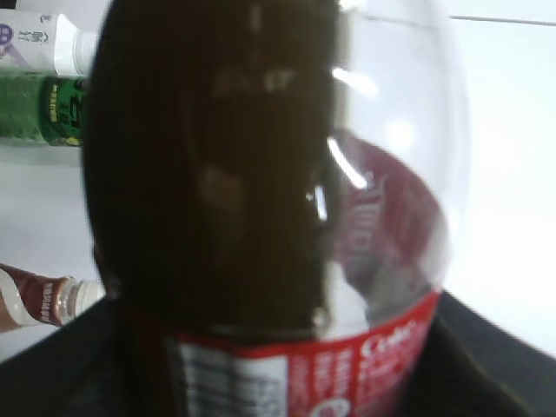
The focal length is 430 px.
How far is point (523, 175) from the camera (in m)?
0.487
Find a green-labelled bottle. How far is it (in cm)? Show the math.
Position in the image: (41, 106)
Edge pixels: (39, 141), (43, 75)
Apparent size = sqrt((43 - 39)^2 + (141 - 75)^2) = 66 px
True size: about 5.9 cm
Depth = focal length * true size / apparent size = 430 * 5.9 / 66 = 38.4 cm
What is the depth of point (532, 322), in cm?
47.7
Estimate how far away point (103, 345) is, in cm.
7.3
